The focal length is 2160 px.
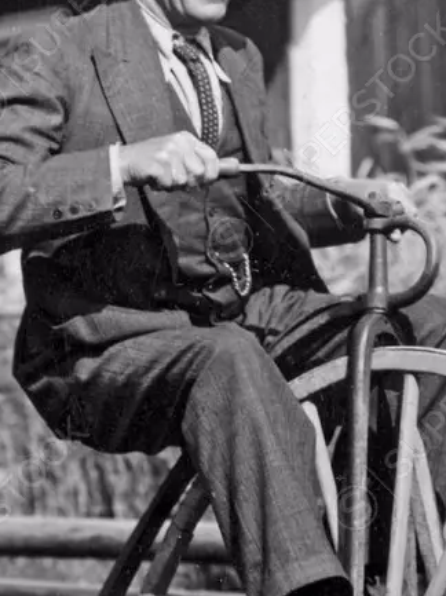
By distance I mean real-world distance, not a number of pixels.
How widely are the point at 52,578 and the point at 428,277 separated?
4.33 metres

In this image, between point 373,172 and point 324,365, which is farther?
point 373,172

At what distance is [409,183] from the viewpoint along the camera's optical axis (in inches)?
475

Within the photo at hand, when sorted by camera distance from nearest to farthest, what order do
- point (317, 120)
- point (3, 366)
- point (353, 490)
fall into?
point (353, 490) → point (3, 366) → point (317, 120)

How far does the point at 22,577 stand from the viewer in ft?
25.6

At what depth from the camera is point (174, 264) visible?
422cm

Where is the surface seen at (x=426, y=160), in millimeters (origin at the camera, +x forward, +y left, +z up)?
(12834, -1203, 815)

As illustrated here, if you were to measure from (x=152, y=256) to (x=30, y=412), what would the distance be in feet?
16.4

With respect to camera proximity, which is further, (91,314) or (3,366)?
(3,366)

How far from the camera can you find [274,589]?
3744 mm

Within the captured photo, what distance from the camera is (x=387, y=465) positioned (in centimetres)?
417

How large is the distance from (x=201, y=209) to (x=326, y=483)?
601 millimetres

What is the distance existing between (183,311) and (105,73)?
49 cm

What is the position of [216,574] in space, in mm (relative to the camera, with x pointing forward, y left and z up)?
(7243, 21, -931)

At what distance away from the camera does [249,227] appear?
14.5ft

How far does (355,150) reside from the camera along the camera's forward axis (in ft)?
41.0

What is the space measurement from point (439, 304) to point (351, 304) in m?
0.17

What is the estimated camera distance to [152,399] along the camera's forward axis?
160 inches

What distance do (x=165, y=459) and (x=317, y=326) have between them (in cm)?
387

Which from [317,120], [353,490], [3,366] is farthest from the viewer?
[317,120]

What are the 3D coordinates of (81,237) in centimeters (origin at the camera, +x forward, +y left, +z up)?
(422, 27, 12)

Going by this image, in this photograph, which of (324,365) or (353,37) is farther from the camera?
(353,37)

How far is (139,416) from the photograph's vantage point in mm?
4105
